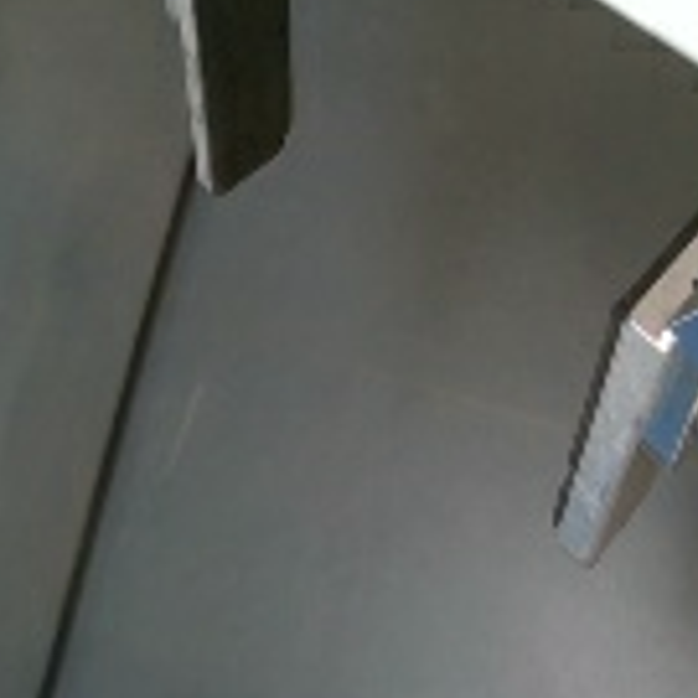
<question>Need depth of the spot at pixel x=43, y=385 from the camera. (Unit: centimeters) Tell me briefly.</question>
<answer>Close to 29.4 cm.</answer>
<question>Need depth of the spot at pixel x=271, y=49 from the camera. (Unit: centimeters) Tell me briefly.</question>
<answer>Close to 17.2 cm.</answer>
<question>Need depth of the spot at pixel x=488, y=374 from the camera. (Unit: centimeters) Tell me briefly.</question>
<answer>Close to 24.9 cm.</answer>
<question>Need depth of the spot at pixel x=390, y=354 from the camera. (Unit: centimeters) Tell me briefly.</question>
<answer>Close to 26.6 cm.</answer>
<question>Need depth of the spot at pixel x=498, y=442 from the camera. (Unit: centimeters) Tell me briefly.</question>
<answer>Close to 24.3 cm.</answer>
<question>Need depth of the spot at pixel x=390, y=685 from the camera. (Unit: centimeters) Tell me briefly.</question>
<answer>Close to 23.9 cm.</answer>
